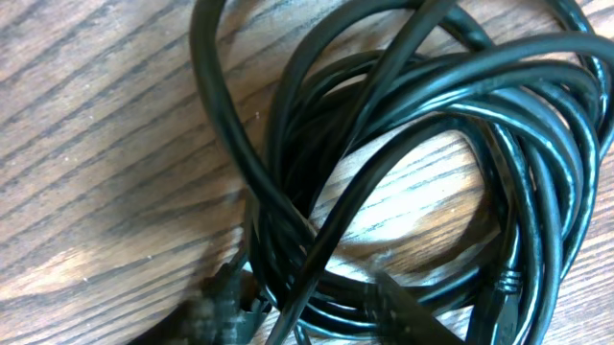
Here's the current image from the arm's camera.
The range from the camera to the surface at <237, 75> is 8.9 cm.
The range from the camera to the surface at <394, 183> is 10.6 cm.
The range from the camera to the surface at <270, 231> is 8.6 cm.
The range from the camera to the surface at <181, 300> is 11.5 cm.
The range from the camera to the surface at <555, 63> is 7.0 cm.
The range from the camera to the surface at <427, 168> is 10.5 cm.
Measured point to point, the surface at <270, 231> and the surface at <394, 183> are 4.6 cm apart.
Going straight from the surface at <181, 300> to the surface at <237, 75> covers 8.4 cm.
